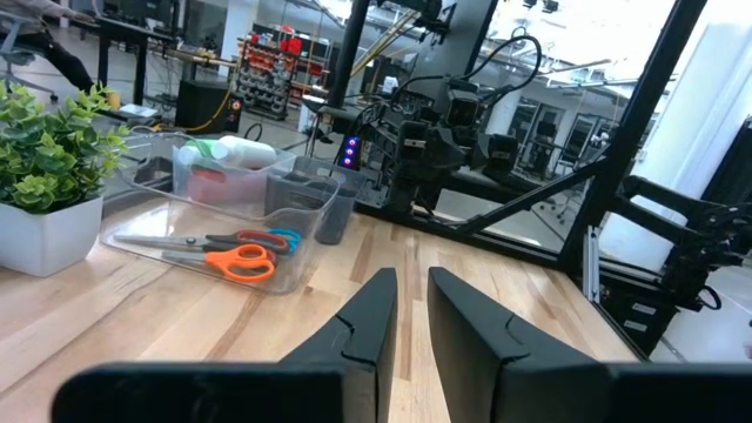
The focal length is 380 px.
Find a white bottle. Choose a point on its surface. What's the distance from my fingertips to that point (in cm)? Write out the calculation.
Where the fingertips would meet: pixel (414, 282), depth ≈ 11.0 cm
White bottle: pixel (241, 153), depth ≈ 59.2 cm
Ahead = object depth - fingertip depth = 59.2 - 11.0 = 48.2 cm
Right of the fingertips ≈ -22.5 cm
Down from the fingertips ≈ -11.6 cm
Straight-line distance = sqrt(ahead^2 + right^2 + down^2) = sqrt(48.2^2 + (-22.5)^2 + (-11.6)^2) = 54.4 cm
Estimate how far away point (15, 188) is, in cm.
30.2
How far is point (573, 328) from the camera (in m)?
0.54
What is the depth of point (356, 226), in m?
0.69
